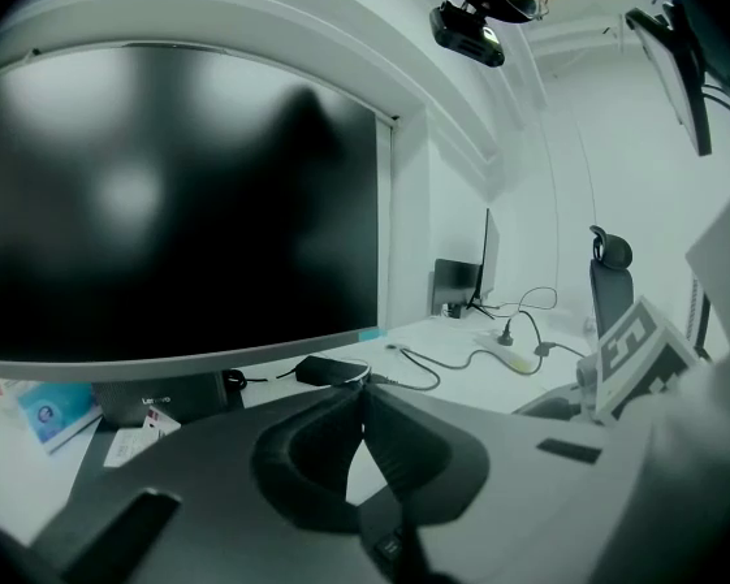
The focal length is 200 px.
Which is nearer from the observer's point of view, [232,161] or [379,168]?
[232,161]

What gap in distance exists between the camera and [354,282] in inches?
8.47

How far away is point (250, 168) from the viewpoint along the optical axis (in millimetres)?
136

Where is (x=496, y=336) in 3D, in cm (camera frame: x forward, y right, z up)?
(45.7, 34.6, -11.7)

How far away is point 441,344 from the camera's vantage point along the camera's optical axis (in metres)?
0.514

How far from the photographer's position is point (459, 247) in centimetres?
101.4

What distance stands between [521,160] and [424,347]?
5.799 ft

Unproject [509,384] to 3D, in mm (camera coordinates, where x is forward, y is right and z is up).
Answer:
(303, 273, -175)

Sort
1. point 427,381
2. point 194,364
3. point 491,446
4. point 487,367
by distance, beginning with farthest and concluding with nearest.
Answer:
1. point 487,367
2. point 427,381
3. point 194,364
4. point 491,446

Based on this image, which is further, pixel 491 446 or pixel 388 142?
pixel 388 142

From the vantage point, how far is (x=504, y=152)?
123.3 cm

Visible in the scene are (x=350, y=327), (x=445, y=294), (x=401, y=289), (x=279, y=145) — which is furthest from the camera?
(x=401, y=289)

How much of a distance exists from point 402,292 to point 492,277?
1.916 ft

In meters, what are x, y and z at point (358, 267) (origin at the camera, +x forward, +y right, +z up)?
(0.217, -0.007, 0.028)

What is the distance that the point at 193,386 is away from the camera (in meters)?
0.169

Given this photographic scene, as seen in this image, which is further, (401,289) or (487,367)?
(401,289)

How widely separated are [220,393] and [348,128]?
0.356 m

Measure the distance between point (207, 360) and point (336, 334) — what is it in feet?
0.402

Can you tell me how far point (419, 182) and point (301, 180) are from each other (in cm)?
79.7

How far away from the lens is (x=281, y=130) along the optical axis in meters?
0.147

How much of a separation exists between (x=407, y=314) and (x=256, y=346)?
77.8cm

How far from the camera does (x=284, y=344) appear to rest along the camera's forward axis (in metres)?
0.169

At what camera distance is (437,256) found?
2.736ft
